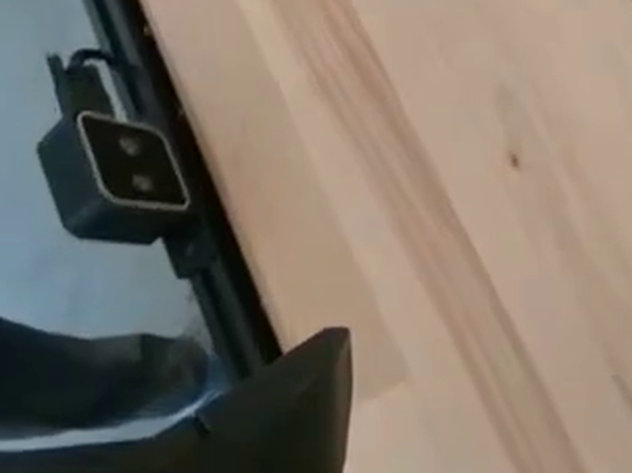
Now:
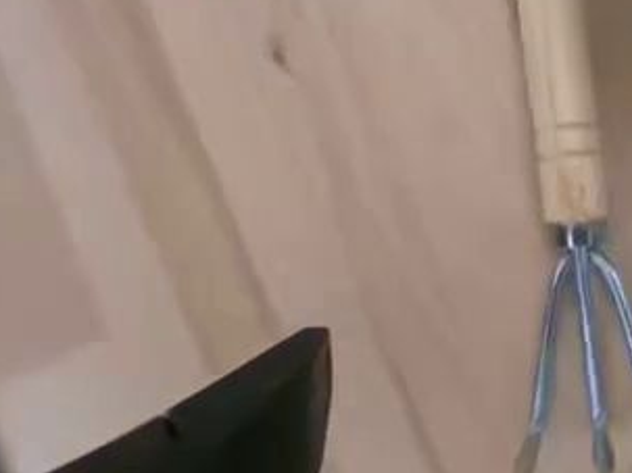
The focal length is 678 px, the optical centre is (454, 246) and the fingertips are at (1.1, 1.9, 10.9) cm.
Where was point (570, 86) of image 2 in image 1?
out of view
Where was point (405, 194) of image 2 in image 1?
[624, 252]
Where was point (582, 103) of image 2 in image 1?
out of view
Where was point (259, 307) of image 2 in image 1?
[525, 366]
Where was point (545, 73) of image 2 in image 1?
out of view
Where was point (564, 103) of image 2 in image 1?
out of view
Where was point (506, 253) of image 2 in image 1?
out of view
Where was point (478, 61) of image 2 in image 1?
out of view
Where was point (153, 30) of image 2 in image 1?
[426, 157]
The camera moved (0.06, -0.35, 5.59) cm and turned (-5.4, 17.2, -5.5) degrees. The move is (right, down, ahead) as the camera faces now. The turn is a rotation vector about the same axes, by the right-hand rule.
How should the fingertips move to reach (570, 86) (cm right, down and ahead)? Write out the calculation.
Same point in image 1: out of view, so can't triangulate
Depth ≈ 17.3 cm
Right of the camera = (x − centre x) × depth / focal length = (570 − 454) × 17.3 / 678 = 3.0 cm
Down from the camera = (y − centre y) × depth / focal length = (86 − 246) × 17.3 / 678 = -4.1 cm
Offset = (right, down, depth) − fingertips = (3.0, -4.1, 17.3) − (1.1, 1.9, 10.9) = (1.9, -6.0, 6.4) cm
Between the fingers? no
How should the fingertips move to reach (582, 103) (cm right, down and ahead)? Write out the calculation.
Same point in image 1: out of view, so can't triangulate
Depth ≈ 17.3 cm
Right of the camera = (x − centre x) × depth / focal length = (582 − 454) × 17.3 / 678 = 3.3 cm
Down from the camera = (y − centre y) × depth / focal length = (103 − 246) × 17.3 / 678 = -3.6 cm
Offset = (right, down, depth) − fingertips = (3.3, -3.6, 17.3) − (1.1, 1.9, 10.9) = (2.2, -5.5, 6.4) cm
Between the fingers? no
